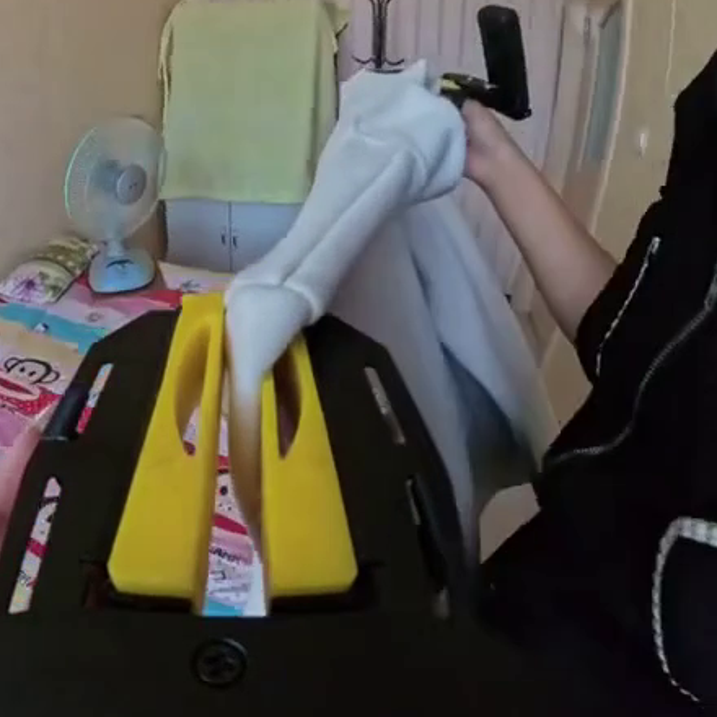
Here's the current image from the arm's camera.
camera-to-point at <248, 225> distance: 2.6 meters
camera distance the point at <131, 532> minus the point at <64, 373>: -1.1 meters
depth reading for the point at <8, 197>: 1.4 meters
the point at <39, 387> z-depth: 1.1 meters
